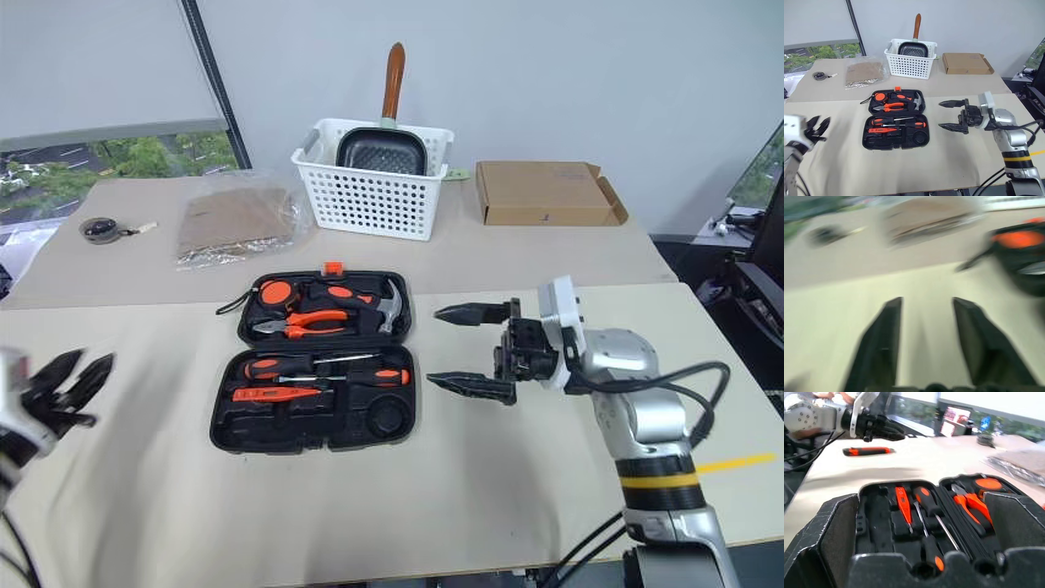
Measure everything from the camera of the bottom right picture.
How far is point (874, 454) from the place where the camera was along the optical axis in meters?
0.609

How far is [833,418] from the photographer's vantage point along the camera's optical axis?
39.7cm

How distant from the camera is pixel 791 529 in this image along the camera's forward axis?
0.303m

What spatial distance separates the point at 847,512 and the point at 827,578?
2.7 centimetres

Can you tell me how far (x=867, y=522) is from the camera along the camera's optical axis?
29.2 cm

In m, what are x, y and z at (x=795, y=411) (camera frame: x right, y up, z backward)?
(-0.215, 0.143, -0.357)

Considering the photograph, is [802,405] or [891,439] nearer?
[802,405]

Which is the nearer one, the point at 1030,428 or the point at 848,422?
the point at 848,422

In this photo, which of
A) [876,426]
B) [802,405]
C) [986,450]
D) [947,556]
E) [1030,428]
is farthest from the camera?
[1030,428]

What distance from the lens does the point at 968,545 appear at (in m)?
0.250

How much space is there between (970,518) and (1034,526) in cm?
23.2

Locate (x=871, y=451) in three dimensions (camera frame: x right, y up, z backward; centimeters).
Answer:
(-12.8, 11.8, -60.6)

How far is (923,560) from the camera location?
239 millimetres

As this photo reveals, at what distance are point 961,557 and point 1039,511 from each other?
0.128 ft

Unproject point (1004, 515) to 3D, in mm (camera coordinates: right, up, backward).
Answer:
(38, -10, -85)

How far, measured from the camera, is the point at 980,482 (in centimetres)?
38.8

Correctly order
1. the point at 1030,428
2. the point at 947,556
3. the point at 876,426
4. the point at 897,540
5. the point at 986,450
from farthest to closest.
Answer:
the point at 1030,428
the point at 986,450
the point at 876,426
the point at 897,540
the point at 947,556

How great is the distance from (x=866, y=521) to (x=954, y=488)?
183 millimetres

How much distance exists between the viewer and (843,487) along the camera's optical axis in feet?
1.354

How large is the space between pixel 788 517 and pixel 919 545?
0.230 meters

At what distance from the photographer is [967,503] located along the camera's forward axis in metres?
0.348

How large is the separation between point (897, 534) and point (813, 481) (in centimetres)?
26.6

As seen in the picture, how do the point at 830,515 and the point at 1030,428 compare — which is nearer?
the point at 830,515
